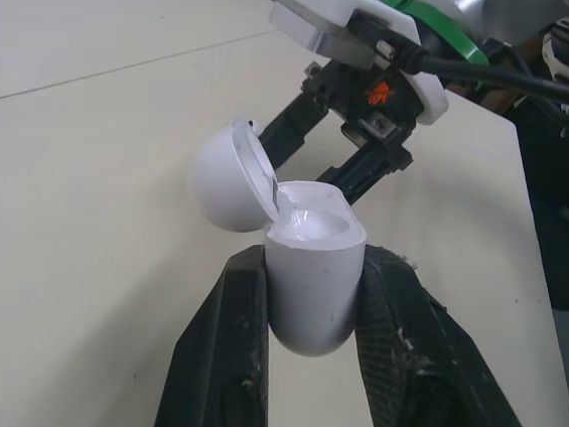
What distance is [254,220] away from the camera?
0.084m

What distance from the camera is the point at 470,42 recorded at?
0.210m

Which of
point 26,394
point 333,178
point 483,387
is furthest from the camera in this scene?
point 333,178

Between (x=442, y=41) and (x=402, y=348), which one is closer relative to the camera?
(x=402, y=348)

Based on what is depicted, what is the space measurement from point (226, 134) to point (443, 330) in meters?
0.056

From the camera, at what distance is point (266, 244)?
0.082 m

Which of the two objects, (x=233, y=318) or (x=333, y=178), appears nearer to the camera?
(x=233, y=318)

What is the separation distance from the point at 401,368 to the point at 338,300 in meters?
0.019

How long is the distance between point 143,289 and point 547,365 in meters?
0.267

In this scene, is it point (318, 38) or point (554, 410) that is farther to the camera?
point (554, 410)

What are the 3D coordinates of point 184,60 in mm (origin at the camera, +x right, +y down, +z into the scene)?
(-97, -148, 386)

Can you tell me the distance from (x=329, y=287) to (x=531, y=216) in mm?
437

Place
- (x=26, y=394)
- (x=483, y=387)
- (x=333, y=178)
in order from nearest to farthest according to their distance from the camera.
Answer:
(x=483, y=387), (x=26, y=394), (x=333, y=178)

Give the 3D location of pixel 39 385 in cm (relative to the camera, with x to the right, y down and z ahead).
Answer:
(-9.4, 6.6, 14.6)

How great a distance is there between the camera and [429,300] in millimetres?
70

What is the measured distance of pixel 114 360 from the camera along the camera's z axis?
0.163 m

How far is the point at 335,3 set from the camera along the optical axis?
5.89 inches

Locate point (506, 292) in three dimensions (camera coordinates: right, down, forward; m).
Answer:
(0.173, 0.062, 0.308)

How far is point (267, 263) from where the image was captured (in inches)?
3.27

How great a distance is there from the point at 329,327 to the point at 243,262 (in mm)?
22

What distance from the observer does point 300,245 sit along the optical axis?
0.075m

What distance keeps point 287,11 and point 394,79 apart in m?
0.061

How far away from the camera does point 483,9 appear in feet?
0.700
